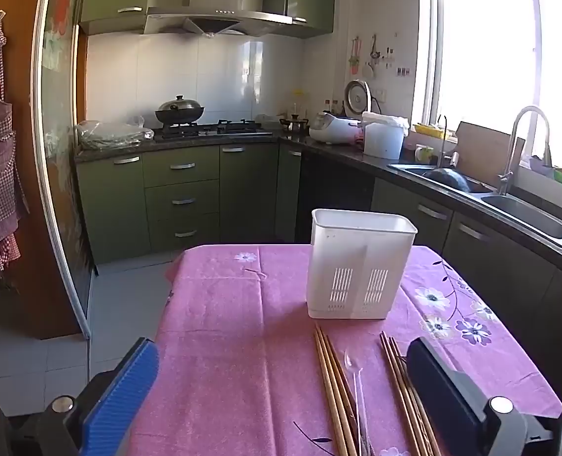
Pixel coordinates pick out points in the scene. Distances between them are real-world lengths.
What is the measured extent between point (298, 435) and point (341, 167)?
128.4 cm

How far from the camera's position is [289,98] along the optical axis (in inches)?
94.75

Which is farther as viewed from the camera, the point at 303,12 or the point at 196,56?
the point at 196,56

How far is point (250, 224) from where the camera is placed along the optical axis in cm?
209.1

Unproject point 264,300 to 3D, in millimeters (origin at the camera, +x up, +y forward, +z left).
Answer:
(-119, 487, 27)

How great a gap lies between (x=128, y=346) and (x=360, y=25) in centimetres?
244.6

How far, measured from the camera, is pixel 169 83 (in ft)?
6.363

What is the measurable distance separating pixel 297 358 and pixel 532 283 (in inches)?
29.33

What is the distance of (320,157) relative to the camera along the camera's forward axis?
5.100 feet

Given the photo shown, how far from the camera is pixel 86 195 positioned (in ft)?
4.895

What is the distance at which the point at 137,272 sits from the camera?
1781mm

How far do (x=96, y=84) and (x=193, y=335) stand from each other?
2.099 m

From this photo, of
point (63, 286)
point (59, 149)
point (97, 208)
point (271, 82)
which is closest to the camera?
point (63, 286)

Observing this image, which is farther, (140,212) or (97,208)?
(140,212)

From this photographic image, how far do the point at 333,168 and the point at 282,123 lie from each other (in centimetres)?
86.7

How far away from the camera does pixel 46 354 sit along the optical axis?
1.055 m

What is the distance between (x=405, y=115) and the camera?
5.392ft

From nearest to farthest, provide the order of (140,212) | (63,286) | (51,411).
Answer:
(51,411) → (63,286) → (140,212)

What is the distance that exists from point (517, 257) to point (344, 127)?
1.170m

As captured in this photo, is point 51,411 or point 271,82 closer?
point 51,411

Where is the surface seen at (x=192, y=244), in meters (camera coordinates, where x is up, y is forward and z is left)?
(-0.100, 1.951, 0.585)

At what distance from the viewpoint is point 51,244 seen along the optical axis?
98.8 cm

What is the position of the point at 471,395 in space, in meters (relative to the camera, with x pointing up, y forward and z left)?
(-0.048, 0.066, -0.057)
